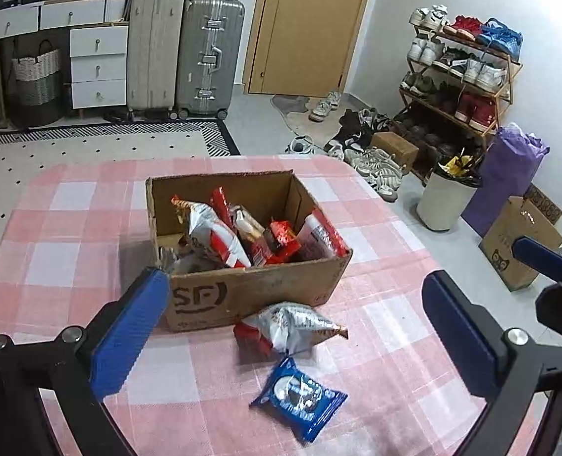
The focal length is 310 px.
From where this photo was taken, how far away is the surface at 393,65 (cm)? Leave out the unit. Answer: 269.3
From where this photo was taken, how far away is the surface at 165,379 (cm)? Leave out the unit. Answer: 35.3
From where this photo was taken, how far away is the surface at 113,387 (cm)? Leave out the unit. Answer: 7.6
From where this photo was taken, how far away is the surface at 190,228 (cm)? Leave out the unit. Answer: 39.3
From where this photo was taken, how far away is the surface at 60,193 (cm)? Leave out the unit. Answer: 54.8
